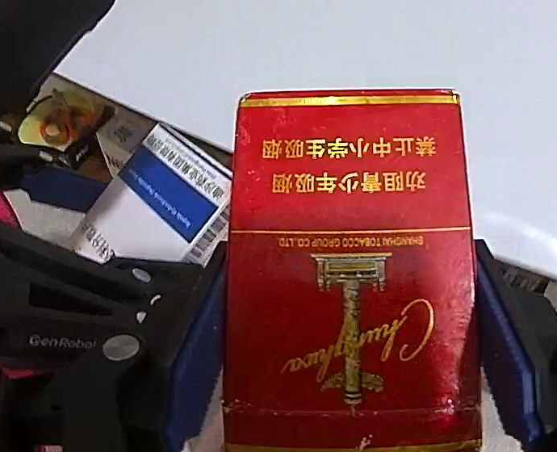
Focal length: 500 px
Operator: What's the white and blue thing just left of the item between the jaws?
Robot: a medicine box
Operator: Is the red cigarette pack near column 351, row 274 further back in the scene than point column 457, row 18?
Robot: no
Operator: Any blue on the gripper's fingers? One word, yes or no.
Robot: Yes
Operator: What depth would a depth sensor at the camera report for the medicine box near column 157, row 198? No need to be exact.
Robot: approx. 0.22 meters
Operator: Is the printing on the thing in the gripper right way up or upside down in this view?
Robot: The printing is upside down in this view.
